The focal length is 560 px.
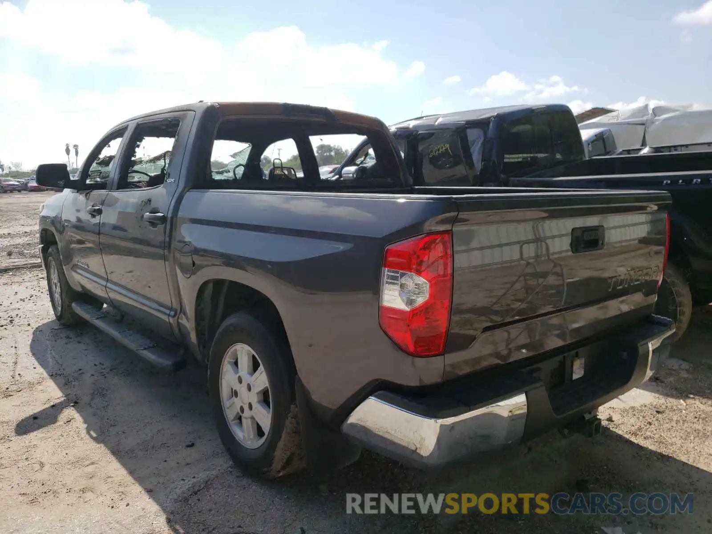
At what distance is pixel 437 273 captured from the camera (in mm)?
1870

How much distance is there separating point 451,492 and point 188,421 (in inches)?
69.8

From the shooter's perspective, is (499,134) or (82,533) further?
(499,134)

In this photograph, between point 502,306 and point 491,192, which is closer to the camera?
point 502,306

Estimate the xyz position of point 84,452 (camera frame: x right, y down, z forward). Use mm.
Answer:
(-1565, 1070, 3211)

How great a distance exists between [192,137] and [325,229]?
1.55m

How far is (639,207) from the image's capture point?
2582mm

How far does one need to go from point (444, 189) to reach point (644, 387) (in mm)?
1962

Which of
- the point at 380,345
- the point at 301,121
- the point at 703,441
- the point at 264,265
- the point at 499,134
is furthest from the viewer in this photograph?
the point at 499,134

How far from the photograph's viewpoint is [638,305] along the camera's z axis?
2.71 metres

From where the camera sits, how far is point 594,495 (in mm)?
2666

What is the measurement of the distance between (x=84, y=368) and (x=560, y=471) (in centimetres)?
367

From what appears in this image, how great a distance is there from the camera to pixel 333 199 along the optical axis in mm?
2225

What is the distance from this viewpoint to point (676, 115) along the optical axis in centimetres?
1389

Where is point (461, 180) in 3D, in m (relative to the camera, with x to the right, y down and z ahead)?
(1.11, -0.91, 5.91)

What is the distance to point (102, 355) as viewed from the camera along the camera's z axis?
484cm

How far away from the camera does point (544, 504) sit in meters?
2.61

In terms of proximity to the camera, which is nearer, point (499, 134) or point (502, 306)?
point (502, 306)

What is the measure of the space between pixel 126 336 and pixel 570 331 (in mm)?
3020

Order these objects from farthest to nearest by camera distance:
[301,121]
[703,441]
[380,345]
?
[301,121]
[703,441]
[380,345]

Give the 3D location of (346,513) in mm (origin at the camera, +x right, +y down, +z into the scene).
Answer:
(-42, 1137, 2574)

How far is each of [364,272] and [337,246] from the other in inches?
7.2

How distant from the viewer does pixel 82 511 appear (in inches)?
105
